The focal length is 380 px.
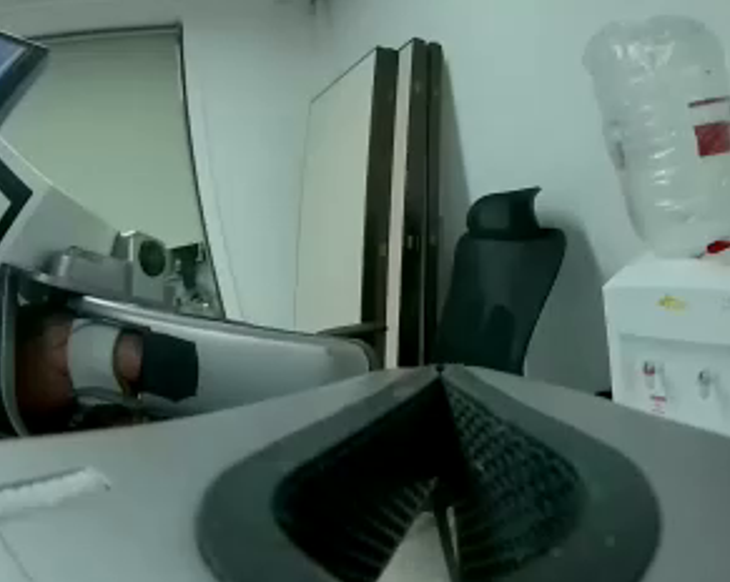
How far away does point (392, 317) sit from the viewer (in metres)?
1.514

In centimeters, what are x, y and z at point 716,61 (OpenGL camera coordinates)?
(57.4, 35.2, -37.5)

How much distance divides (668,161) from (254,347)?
0.684 meters

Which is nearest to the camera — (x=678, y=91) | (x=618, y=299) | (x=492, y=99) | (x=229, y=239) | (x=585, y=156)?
(x=678, y=91)

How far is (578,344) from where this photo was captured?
1.244 metres

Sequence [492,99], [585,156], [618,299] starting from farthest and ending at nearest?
1. [492,99]
2. [585,156]
3. [618,299]

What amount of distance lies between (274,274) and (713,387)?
238.5cm

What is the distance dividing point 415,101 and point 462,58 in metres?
0.271

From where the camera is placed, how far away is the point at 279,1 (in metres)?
2.215

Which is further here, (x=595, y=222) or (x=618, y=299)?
(x=595, y=222)

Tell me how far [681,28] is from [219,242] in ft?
8.195

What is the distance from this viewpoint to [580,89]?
0.906 m

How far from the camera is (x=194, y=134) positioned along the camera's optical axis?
2.241 meters

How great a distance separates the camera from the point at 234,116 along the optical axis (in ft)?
7.529

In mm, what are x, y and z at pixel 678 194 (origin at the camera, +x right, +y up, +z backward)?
(528, 139, -491)

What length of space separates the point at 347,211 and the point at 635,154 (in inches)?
47.43

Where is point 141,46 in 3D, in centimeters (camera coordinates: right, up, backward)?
(-158.5, 149.9, -210.3)

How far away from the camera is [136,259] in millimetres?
163

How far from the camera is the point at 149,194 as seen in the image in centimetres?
232.7

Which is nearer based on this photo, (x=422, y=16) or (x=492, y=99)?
(x=492, y=99)

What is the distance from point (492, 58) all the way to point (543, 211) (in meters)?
0.616

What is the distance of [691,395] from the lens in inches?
21.99

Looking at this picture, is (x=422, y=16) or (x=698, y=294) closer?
(x=698, y=294)
